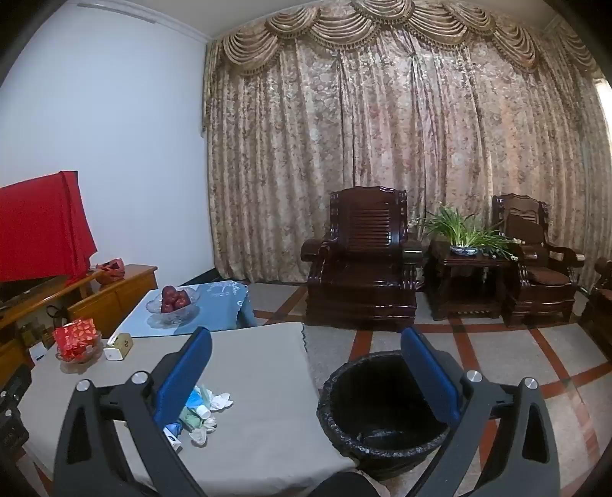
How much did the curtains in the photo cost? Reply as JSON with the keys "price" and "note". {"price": null, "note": "The photo can't show what the curtains cost."}
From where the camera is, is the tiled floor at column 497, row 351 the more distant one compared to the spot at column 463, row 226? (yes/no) No.
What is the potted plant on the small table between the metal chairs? The chairs are wooden, not metal; it's a leafy green plant.
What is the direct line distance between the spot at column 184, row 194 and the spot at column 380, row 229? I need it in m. Roughly 2.10 m.
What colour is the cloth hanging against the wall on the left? Red
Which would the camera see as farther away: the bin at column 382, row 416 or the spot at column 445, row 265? The spot at column 445, row 265.
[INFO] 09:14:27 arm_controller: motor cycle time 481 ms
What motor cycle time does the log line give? 481 ms
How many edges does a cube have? A cube has 12 edges.
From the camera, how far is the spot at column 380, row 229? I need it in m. Roughly 1.99 m.
